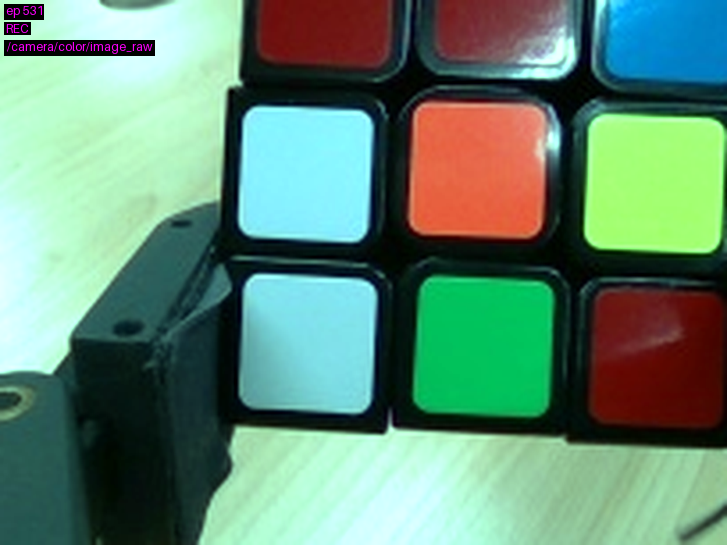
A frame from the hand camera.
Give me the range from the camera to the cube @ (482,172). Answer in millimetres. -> Around 86 mm
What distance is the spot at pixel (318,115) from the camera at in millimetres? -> Around 89 mm
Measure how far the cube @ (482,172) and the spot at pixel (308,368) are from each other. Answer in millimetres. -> Around 29 mm
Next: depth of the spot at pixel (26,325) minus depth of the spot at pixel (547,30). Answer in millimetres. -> Around 164 mm
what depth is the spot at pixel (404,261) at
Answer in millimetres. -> Around 90 mm
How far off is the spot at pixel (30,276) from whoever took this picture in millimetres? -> Around 267 mm
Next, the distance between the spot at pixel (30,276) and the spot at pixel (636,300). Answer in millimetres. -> Around 232 mm
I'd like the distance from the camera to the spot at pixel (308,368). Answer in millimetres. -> Around 88 mm
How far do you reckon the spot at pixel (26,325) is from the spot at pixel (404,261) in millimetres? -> Around 196 mm
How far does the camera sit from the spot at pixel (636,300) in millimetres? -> Around 85 mm
